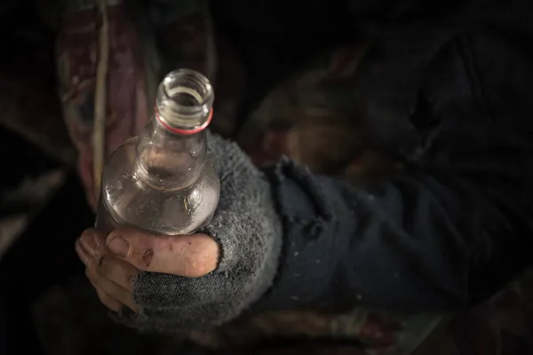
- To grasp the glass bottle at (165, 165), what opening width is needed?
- 0.062 m
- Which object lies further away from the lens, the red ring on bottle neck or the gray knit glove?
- the gray knit glove
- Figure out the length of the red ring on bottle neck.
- 0.028 m
